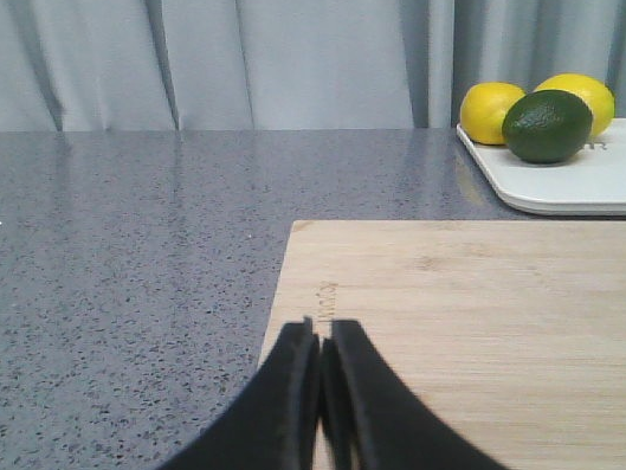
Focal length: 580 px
As seen in the photo, which lies farther from the camera: the point at 187,95 or the point at 233,454? Format: JSON
Answer:
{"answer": "point at 187,95"}
distance from camera to the point at 375,387? [centimeters] Roughly is fine. Format: JSON
Answer:
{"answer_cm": 9}
Work out whether the point at 592,392 or the point at 0,75 is the more distant one. Format: JSON
Answer:
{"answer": "point at 0,75"}
